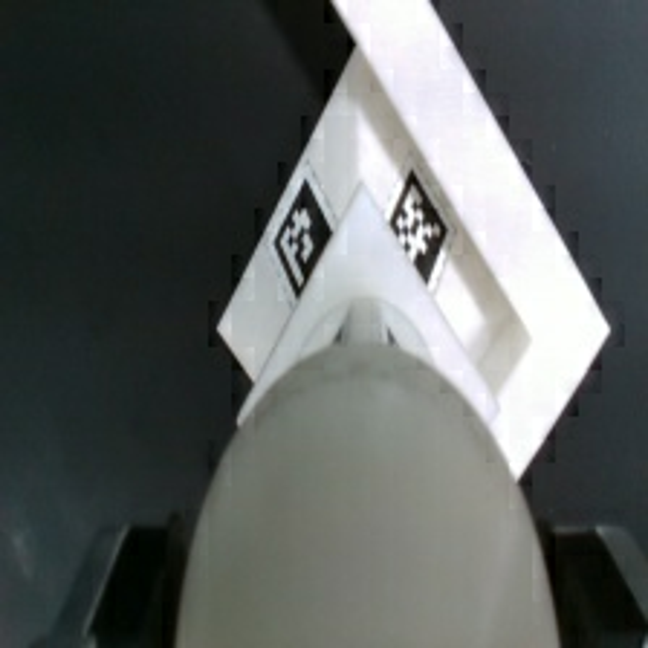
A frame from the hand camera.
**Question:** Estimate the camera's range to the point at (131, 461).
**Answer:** approximately 21.4 cm

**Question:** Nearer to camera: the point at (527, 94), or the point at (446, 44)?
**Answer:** the point at (446, 44)

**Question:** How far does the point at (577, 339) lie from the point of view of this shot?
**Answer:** approximately 16.4 cm

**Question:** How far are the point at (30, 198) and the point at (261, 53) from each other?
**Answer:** approximately 10.5 cm

